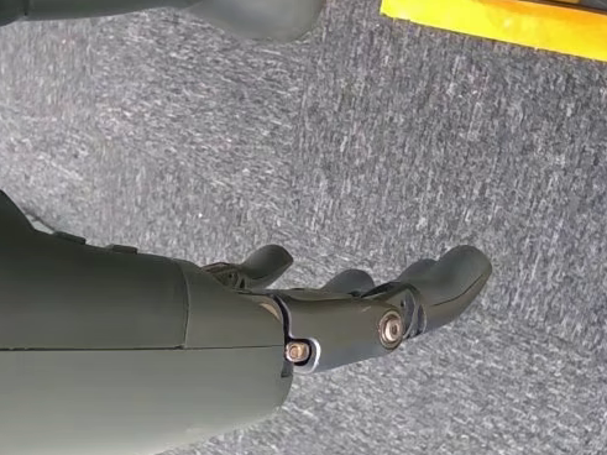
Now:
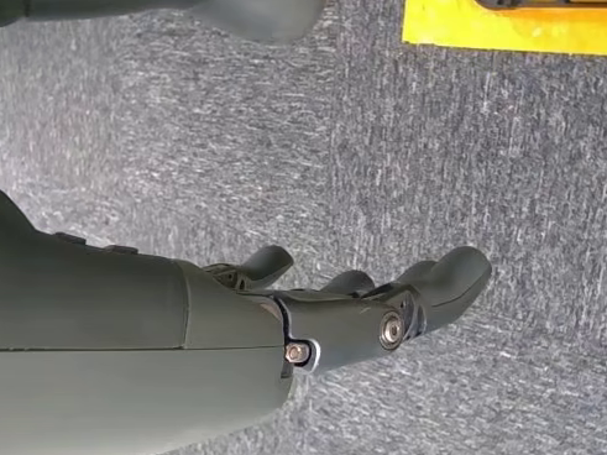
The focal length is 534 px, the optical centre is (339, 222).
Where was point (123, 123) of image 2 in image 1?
[98, 57]
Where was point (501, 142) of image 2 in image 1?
[461, 125]
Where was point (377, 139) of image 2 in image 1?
[346, 106]
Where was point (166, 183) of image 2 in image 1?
[137, 124]
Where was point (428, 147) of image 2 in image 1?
[393, 121]
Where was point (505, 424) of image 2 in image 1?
[434, 388]
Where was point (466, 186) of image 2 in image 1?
[424, 162]
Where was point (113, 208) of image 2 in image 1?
[83, 142]
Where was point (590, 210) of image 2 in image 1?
[534, 200]
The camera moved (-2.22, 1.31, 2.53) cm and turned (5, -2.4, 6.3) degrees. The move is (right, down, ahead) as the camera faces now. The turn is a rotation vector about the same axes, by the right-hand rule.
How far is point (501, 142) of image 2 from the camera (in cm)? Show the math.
Same point in image 1: (461, 125)
Lens distortion: small
Without the rotation = (461, 125) rotated by (-5, 2.4, -6.3) degrees = (474, 158)
Parallax in x = 474 - 501 = -27 px
Pixels from centre = 474 - 339 = 135 px
Depth = (focal length * move right - pixels from centre * move ahead) / parallax = (534 * (-2.22) - 135 * 2.53) / (-27) = (-1185.48 - 341.55) / (-27) = -1527.03 / (-27) = 56.6 cm
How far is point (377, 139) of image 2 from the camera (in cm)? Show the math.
Same point in image 1: (346, 106)
Lens distortion: small
Without the rotation = (346, 106) rotated by (-5, 2.4, -6.3) degrees = (358, 153)
Parallax in x = 358 - 377 = -19 px
Pixels from centre = 358 - 339 = 19 px
Depth = (focal length * move right - pixels from centre * move ahead) / parallax = (534 * (-2.22) - 19 * 2.53) / (-19) = (-1185.48 - 48.07) / (-19) = -1233.55 / (-19) = 64.9 cm
